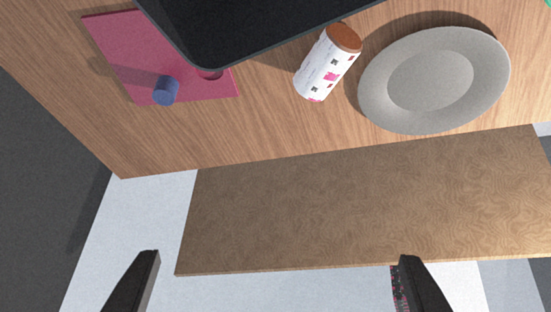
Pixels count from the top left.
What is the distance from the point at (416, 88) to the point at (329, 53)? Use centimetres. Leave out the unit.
21.3

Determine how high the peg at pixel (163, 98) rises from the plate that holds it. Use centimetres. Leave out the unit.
3.9

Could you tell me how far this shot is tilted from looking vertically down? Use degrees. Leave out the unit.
52

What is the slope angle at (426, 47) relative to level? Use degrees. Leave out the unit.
17

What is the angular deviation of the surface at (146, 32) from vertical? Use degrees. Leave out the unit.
90

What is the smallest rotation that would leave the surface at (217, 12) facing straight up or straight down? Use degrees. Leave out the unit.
90

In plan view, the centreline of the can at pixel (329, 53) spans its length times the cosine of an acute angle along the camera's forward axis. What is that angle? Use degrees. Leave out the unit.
21

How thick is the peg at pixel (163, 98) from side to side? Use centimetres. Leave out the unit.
4.1

